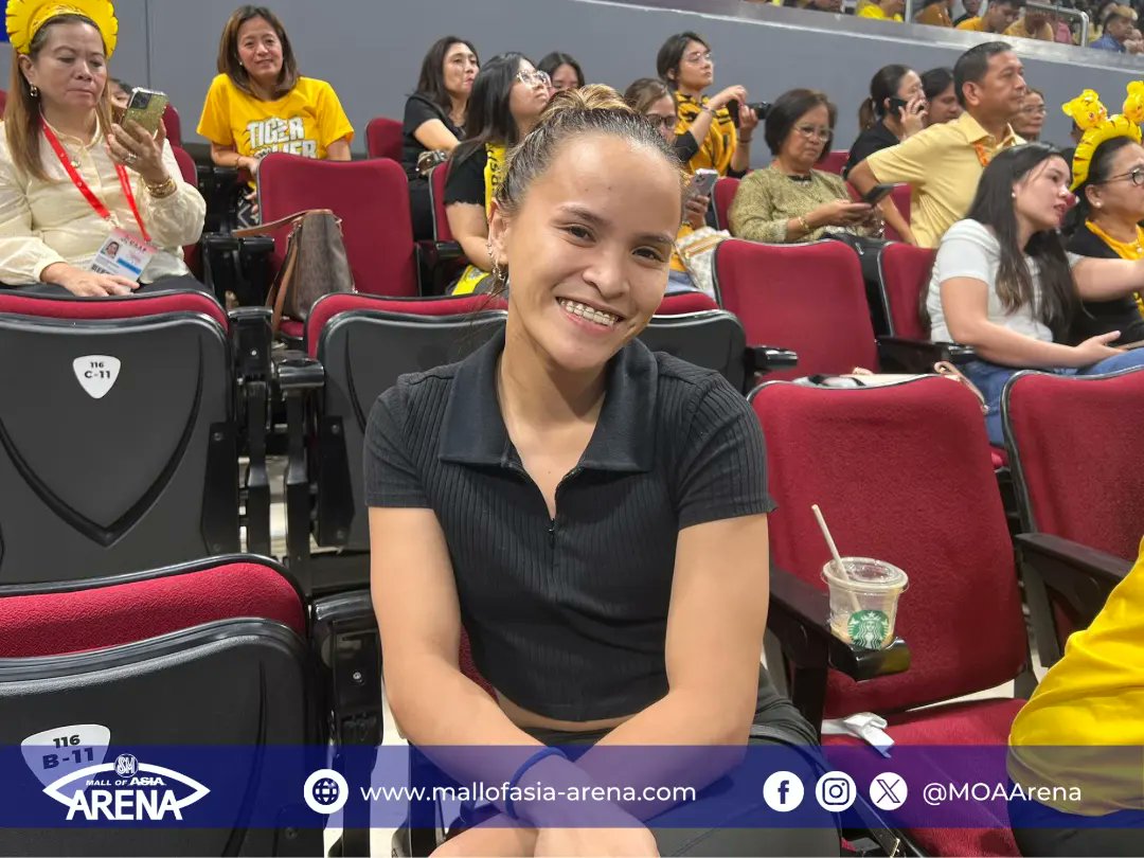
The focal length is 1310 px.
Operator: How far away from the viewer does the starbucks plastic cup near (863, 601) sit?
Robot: roughly 135.8 cm
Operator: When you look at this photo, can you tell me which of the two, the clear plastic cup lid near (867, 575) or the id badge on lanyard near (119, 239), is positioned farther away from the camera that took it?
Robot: the id badge on lanyard
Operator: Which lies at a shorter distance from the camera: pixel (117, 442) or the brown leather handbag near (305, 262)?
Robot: pixel (117, 442)
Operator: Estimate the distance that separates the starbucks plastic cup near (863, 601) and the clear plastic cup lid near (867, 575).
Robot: roughly 10.0 cm
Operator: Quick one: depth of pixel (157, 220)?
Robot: roughly 240.5 cm
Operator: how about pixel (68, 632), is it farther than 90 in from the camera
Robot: nope
